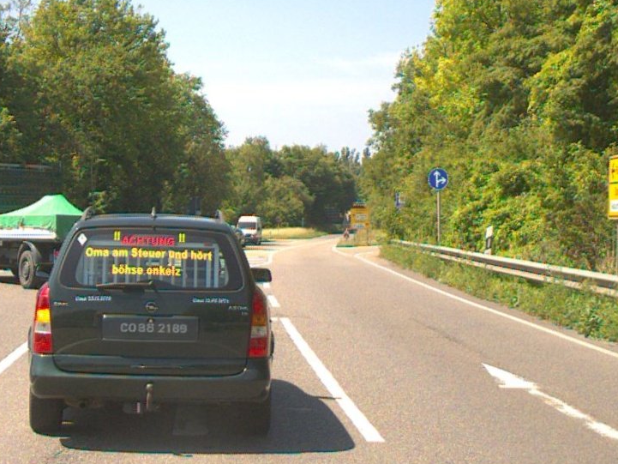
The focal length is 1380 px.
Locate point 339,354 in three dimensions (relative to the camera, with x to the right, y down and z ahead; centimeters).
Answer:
(32, 125, 1494)

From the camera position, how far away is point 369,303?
23.8m

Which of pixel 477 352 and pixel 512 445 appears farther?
pixel 477 352

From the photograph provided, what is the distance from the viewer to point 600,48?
106ft

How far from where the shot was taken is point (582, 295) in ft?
65.4

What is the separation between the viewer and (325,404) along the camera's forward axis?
1101 centimetres

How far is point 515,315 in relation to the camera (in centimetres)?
2166

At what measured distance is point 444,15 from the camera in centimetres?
4920

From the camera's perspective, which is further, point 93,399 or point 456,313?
point 456,313

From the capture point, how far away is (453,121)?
52.7m

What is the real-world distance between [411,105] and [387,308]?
170 feet

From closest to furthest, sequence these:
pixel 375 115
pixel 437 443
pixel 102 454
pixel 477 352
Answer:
pixel 102 454 < pixel 437 443 < pixel 477 352 < pixel 375 115

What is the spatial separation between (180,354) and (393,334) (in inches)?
364

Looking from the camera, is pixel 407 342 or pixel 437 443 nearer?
pixel 437 443

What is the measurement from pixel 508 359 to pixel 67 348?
743 cm

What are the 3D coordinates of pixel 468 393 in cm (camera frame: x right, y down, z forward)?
(136, 131, 1207)

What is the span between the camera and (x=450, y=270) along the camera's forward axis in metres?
33.1

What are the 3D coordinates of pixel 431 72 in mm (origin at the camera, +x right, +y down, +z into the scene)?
(5381, -6741, 61764)

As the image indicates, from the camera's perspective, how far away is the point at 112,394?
862cm

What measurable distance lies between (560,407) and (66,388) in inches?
172

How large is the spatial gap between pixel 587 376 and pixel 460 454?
5030 millimetres

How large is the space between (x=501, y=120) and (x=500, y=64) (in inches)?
87.7

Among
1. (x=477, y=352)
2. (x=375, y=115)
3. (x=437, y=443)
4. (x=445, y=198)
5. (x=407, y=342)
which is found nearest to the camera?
(x=437, y=443)
